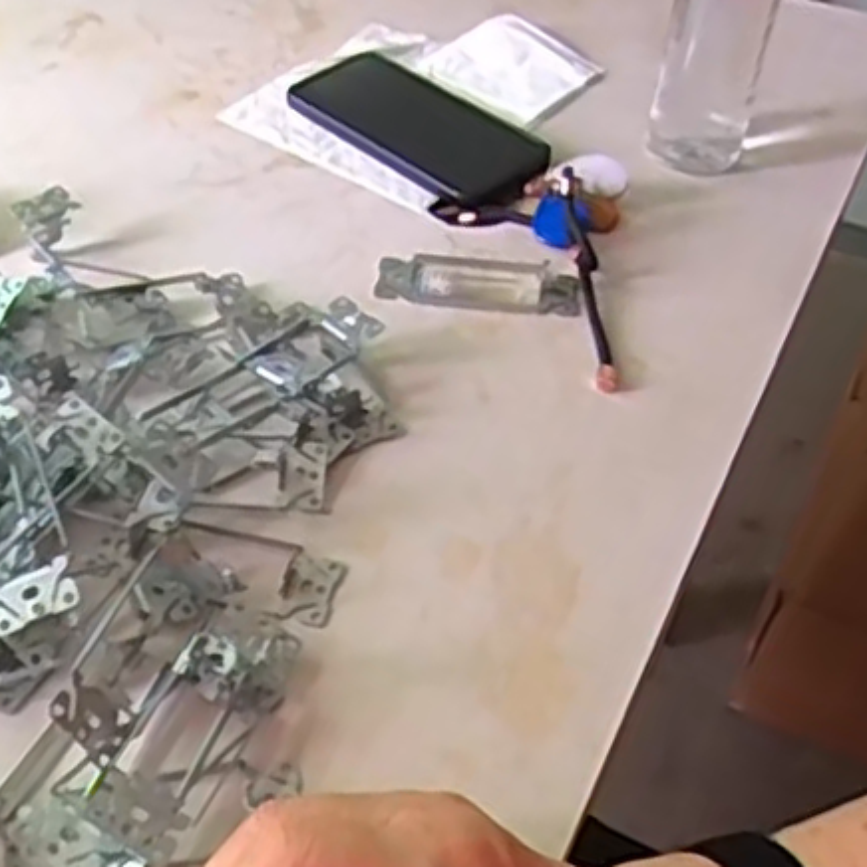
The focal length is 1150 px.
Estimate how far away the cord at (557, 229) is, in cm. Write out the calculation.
Opposite edges: (437, 201), (618, 389)
Real size ≈ 14.1 cm
Size in pixels = √((618 − 437)² + (389 − 201)²) = 261 px
Depth = focal length × real size ÷ size in pixels = 1150 × 14.1 ÷ 261 = 62.1 cm
